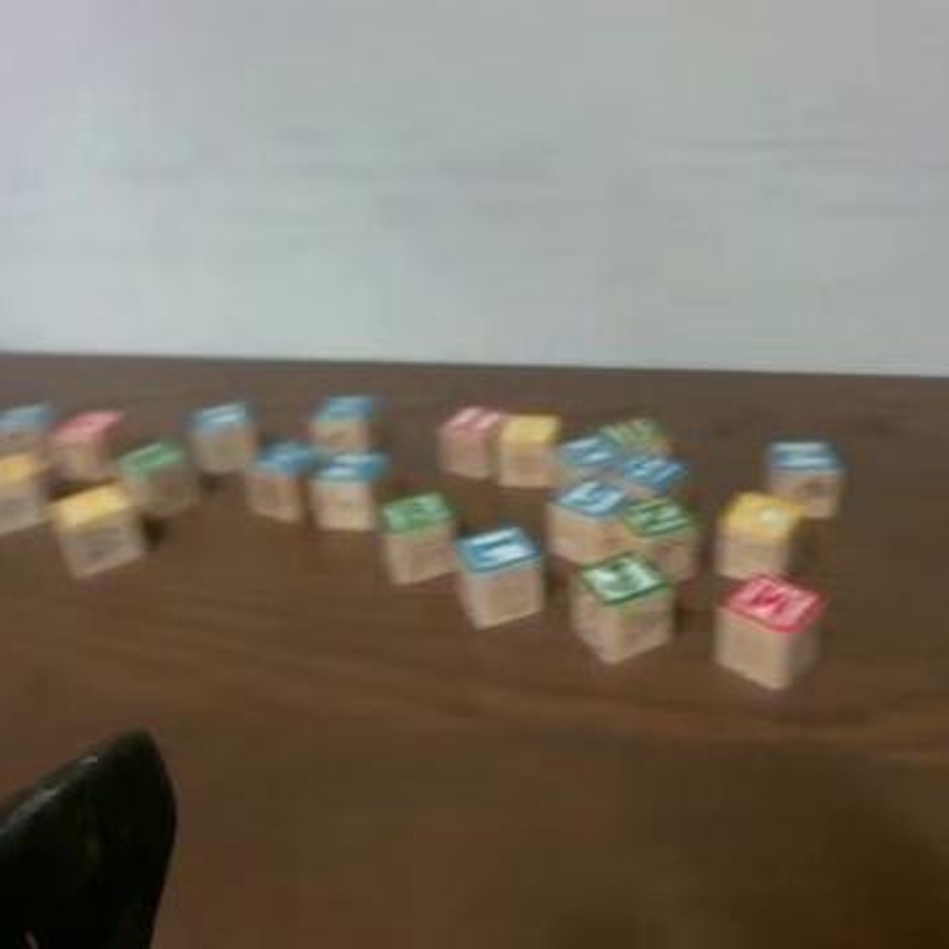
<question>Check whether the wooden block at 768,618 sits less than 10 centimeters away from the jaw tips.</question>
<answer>no</answer>
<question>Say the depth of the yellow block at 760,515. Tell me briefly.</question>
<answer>Somewhere near 40.1 centimeters.</answer>
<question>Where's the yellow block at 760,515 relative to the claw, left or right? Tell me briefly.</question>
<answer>From what I can see, right.</answer>
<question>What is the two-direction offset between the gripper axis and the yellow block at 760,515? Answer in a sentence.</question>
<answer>The gripper should go 8.5 centimeters right and 11.4 centimeters down.</answer>
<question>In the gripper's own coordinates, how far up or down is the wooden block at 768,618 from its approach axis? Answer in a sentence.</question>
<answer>Go 12.2 centimeters down.</answer>
